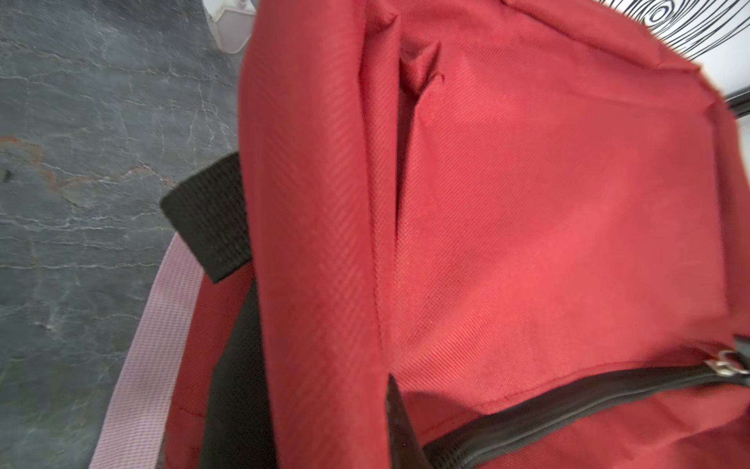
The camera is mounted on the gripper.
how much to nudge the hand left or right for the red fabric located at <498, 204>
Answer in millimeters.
Something like 50 millimeters to the right.
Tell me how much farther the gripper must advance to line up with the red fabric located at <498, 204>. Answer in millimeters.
Roughly 37 millimeters ahead of the tips.
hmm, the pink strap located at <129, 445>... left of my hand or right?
Left, judging by the image.
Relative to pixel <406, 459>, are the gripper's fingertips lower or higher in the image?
In the image, the gripper's fingertips appear higher than pixel <406, 459>.
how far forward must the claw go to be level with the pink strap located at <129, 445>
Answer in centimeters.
About 0.5 centimeters, forward only.
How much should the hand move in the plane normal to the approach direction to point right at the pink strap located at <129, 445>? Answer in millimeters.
The gripper should go 114 millimeters to the left and 48 millimeters down.
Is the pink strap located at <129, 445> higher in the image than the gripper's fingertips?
No.
